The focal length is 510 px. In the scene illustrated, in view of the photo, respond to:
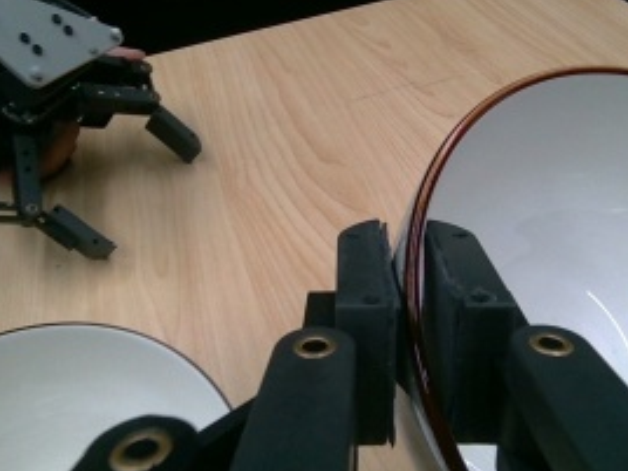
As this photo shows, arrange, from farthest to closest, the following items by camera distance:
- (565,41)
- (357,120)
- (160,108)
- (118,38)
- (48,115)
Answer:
(565,41), (357,120), (160,108), (48,115), (118,38)

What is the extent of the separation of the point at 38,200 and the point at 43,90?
60 millimetres

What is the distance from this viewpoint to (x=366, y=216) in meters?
0.326

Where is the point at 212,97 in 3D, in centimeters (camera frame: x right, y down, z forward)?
(-8.4, -11.6, 43.4)

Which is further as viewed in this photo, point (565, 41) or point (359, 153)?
point (565, 41)

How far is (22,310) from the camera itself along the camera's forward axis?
0.310 meters

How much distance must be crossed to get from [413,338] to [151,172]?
33.2 cm

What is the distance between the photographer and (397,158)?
1.180 ft

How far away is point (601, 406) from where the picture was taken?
0.053m

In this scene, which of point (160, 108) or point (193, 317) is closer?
point (193, 317)

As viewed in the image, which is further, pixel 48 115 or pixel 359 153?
pixel 359 153

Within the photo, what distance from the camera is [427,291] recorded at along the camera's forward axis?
0.292ft

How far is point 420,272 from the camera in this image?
0.091 m

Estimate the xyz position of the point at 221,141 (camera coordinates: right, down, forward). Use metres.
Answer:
(-0.069, -0.071, 0.394)

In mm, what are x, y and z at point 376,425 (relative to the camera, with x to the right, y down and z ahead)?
(10, 29, 77)

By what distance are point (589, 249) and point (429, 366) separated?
0.333 ft

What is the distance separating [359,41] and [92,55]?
0.868 ft

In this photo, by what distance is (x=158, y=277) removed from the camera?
315 mm

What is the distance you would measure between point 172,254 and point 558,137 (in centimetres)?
24.8

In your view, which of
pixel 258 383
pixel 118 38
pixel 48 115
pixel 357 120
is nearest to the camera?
pixel 258 383

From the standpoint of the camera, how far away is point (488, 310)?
0.232 feet

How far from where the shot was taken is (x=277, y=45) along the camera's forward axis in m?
0.480

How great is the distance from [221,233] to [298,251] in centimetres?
5.4
